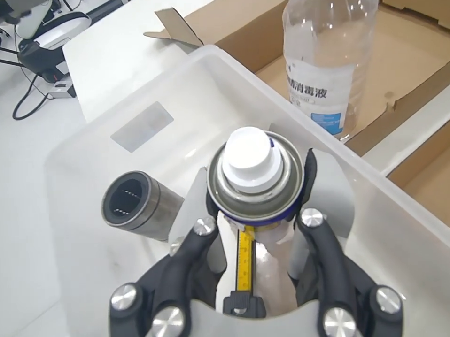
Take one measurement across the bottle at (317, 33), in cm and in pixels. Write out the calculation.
Physical size ~ 5.7 cm
Endpoints: (284, 28), (371, 41)
Size in the image = sqrt((371 - 284)**2 + (41 - 28)**2) = 88 px
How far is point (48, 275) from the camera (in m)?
1.045
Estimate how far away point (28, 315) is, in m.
0.958
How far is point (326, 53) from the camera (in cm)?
14.4
